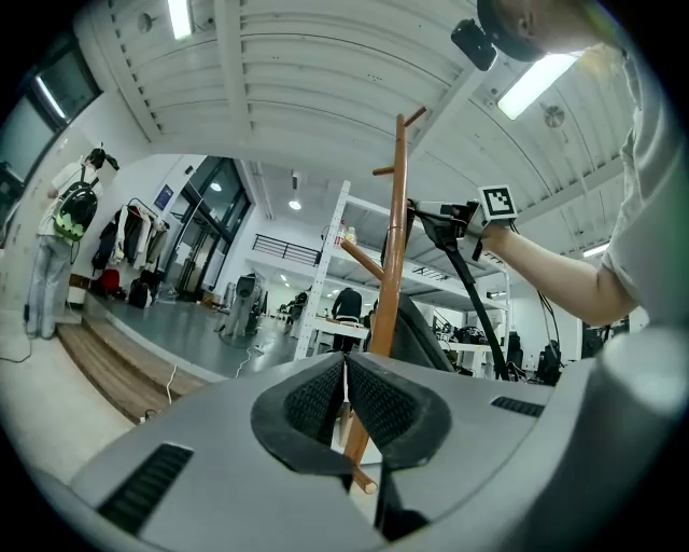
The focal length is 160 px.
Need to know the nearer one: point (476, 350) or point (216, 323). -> Point (476, 350)
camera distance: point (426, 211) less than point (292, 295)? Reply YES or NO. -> YES
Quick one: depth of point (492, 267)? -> 140 centimetres
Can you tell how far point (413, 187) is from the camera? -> 194 centimetres
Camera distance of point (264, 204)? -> 620 centimetres
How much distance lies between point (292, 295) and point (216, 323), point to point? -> 414 centimetres
